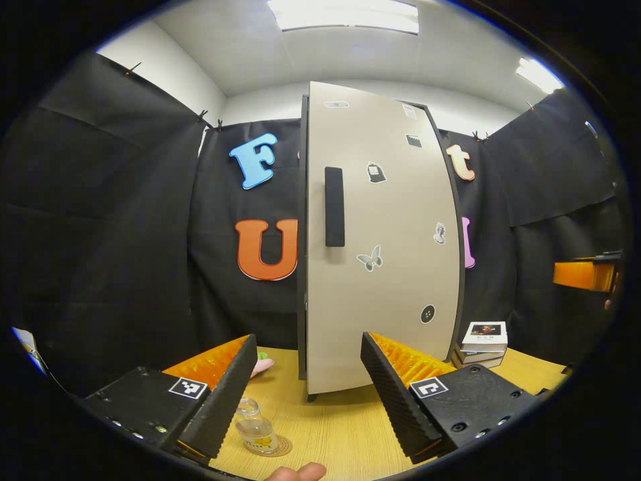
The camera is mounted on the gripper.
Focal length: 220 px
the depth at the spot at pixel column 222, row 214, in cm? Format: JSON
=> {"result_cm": 89.3}
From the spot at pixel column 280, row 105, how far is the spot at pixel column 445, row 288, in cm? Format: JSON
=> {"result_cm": 177.4}
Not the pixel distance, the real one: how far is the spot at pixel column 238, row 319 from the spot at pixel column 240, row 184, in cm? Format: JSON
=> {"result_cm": 70.6}
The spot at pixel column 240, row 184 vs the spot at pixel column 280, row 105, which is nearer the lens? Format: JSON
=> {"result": "spot at pixel column 240, row 184"}
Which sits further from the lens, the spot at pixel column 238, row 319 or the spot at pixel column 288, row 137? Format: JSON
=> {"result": "spot at pixel column 288, row 137"}
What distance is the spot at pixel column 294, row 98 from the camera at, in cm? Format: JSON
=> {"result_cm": 139.2}
